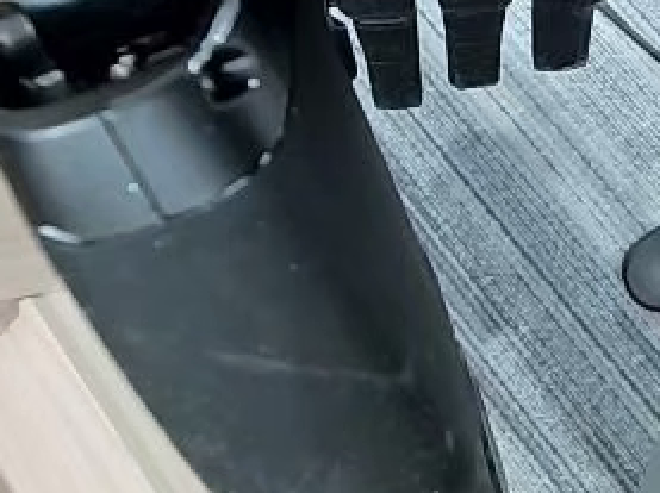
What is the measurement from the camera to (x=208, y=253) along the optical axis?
64 millimetres

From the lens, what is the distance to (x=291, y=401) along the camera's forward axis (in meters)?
0.075

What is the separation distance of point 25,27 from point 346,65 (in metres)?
0.033

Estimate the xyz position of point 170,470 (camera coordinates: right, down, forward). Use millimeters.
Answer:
(-92, 130, 457)

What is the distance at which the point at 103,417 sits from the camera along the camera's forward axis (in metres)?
0.454

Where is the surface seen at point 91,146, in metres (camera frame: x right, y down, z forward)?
(-0.018, -0.008, 0.056)

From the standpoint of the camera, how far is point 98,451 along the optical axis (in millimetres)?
446

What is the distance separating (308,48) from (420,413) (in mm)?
44

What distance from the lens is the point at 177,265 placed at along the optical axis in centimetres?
6.4

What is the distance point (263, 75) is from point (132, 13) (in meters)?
0.011

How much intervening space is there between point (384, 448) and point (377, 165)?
3.2 cm

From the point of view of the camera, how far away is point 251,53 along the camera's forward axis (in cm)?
5.7

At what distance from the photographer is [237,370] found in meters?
0.072

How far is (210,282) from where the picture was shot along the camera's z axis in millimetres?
66

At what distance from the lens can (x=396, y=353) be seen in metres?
0.078

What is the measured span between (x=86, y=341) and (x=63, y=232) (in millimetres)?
428

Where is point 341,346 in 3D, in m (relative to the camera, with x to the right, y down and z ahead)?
(0.001, 0.010, 0.074)
